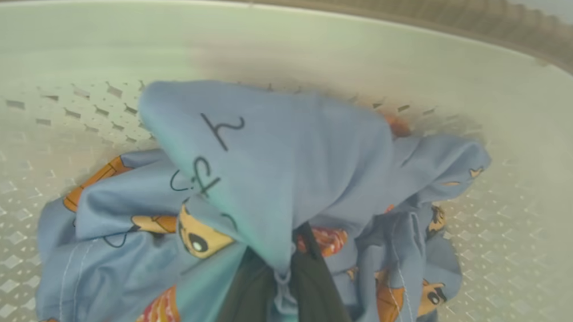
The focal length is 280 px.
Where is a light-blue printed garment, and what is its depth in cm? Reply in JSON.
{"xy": [124, 278], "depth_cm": 13.6}
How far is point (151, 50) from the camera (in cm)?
8.3
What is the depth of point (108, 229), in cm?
13.7
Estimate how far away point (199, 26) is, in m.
0.077
